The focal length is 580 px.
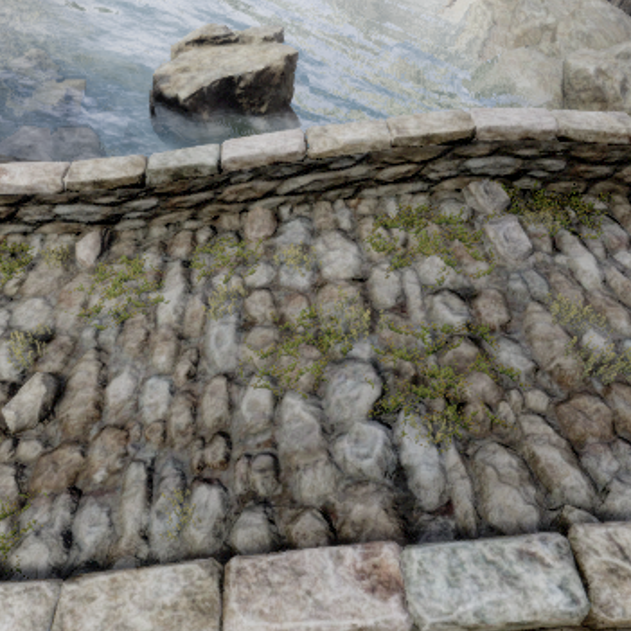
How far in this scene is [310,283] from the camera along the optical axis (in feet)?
15.1

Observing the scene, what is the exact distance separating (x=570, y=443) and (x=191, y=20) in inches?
775

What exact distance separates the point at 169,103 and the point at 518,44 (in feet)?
77.5

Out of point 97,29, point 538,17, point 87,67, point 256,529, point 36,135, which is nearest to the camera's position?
point 256,529

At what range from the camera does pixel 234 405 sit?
3.85 m

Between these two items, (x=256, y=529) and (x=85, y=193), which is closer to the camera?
(x=256, y=529)

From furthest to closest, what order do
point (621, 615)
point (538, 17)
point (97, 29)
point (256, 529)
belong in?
point (538, 17), point (97, 29), point (256, 529), point (621, 615)

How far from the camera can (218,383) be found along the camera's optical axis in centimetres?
400

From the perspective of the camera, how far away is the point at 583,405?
3656mm

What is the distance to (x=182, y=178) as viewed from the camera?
16.5 feet

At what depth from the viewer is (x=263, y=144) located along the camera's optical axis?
497 centimetres

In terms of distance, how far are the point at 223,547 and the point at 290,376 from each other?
1197 millimetres

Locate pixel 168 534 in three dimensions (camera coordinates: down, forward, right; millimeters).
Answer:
(1219, 3228, -829)

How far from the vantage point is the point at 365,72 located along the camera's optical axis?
21706 mm

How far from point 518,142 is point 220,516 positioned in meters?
3.91

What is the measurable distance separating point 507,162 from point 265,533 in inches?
149

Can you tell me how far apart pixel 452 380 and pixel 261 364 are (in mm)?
1305

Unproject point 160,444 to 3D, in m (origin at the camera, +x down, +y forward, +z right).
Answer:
(0.83, 3.71, -1.00)

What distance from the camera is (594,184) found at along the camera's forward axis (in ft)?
17.6

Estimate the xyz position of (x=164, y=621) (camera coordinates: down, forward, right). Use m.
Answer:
(1.23, 2.35, -0.62)

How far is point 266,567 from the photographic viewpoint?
245cm

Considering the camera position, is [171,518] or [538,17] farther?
[538,17]

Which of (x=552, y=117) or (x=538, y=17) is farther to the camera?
(x=538, y=17)
